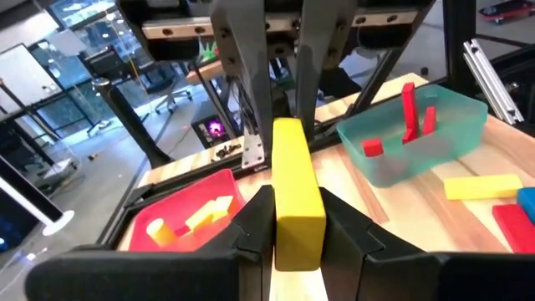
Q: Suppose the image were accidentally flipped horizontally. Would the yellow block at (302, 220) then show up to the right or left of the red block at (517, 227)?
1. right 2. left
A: 1. right
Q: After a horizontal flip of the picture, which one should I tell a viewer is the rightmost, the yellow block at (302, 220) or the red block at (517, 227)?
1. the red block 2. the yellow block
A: 2. the yellow block
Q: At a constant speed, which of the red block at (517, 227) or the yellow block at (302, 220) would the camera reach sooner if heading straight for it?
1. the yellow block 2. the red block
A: 1. the yellow block
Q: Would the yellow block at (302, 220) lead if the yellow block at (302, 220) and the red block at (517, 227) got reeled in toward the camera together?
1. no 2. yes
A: 2. yes
